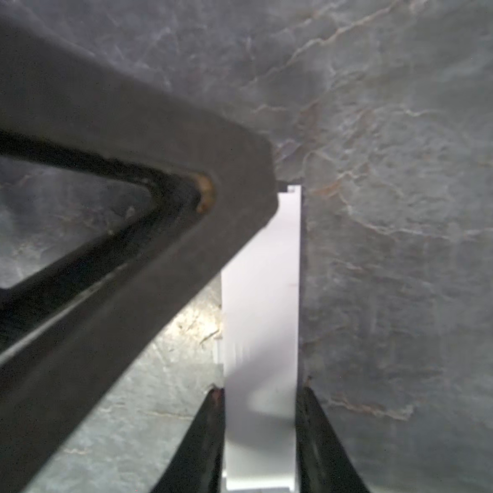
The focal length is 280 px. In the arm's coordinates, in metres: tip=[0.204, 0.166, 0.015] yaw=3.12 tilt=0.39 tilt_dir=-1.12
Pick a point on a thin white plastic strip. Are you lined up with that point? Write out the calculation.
Thin white plastic strip: at (262, 274)
Going straight down, the gripper lands at: (258, 407)
Offset right in the image ≈ 0.001 m
Offset up in the image ≈ 0.043 m
Image right, in the arm's axes = (cos(yaw), sin(yaw)) = (cos(3.12), sin(3.12)) = (-1.000, 0.022)
Image up, in the arm's axes = (-sin(yaw), cos(yaw)) = (-0.022, -1.000)
Move = offset right × image right + offset up × image up = 0.001 × (-1.000, 0.022) + 0.043 × (-0.022, -1.000) = (-0.002, -0.043) m
Goal = tip + move = (0.204, 0.166) + (-0.002, -0.043) = (0.202, 0.123) m
Distance to move = √((-0.002)² + (-0.043)²) = 0.043 m
Lined up (within 0.02 m)? 0.043 ≥ 0.02, so no
